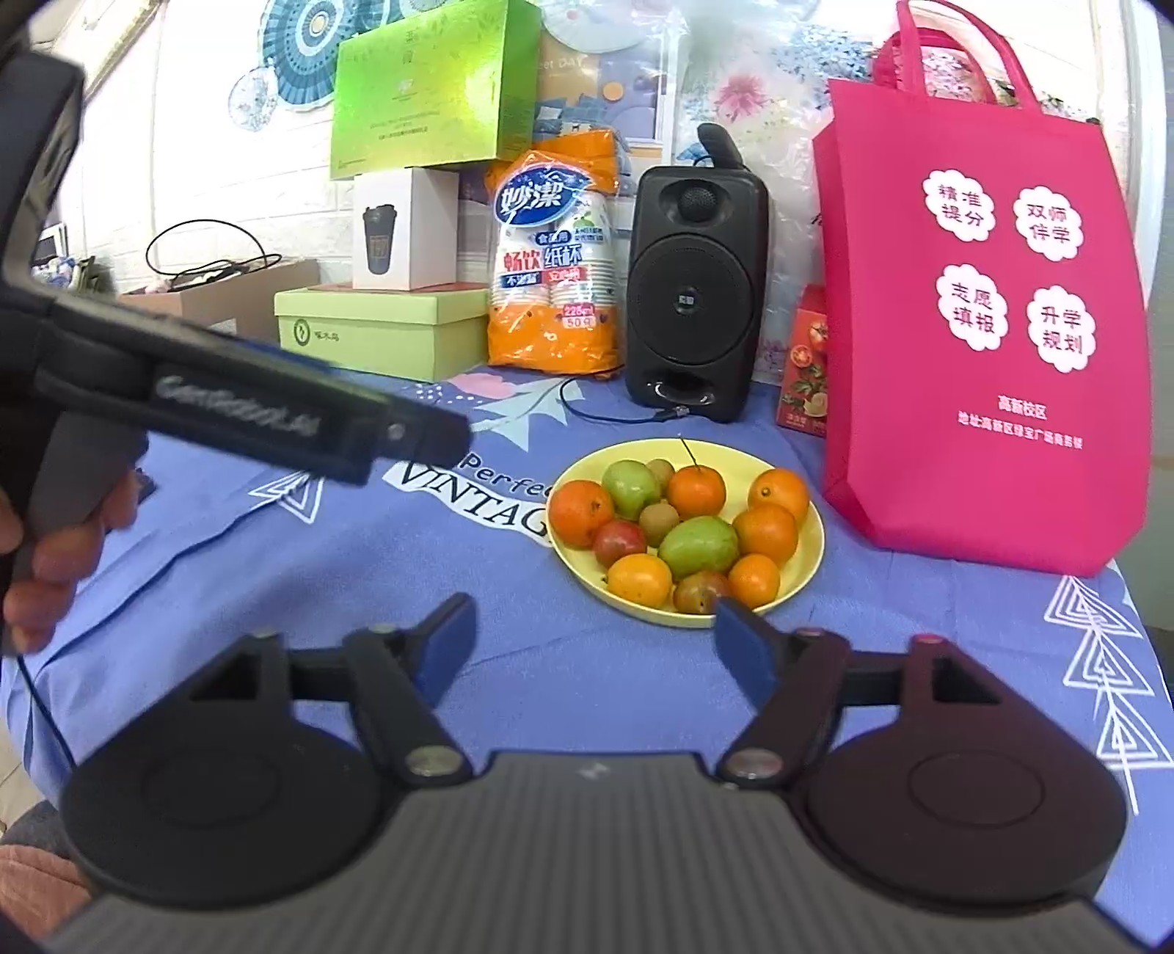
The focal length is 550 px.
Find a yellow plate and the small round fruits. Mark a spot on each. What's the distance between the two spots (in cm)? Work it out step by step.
Yellow plate: pixel (811, 547), depth ~ 33.0 cm
Small round fruits: pixel (698, 547), depth ~ 30.7 cm
Gap across the image ~ 8.1 cm
Depth gap = 33.0 - 30.7 = 2.3 cm
Distance = sqrt(gap across the image**2 + depth gap**2) = sqrt(8.1**2 + 2.3**2) = 8.4 cm
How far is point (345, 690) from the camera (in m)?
0.08
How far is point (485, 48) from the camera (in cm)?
45.2
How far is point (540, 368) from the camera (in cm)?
58.1
